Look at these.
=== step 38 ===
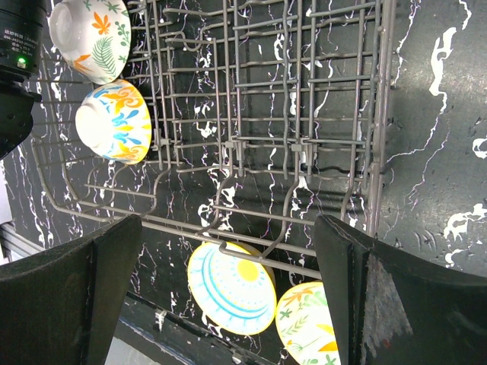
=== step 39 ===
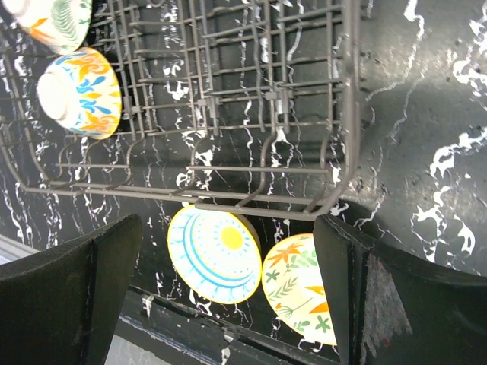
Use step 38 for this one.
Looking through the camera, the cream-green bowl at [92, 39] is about 35.9 cm away.
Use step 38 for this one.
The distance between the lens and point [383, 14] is 25.7 cm.
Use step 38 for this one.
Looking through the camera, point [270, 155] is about 34.5 cm away.
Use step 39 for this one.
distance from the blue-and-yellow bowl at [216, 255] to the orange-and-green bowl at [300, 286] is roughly 11.1 cm
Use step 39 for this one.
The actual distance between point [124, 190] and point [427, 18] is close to 40.1 cm.
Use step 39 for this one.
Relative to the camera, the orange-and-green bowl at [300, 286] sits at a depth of 33.5 cm.
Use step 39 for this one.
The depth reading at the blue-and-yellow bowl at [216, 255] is 38.2 cm.
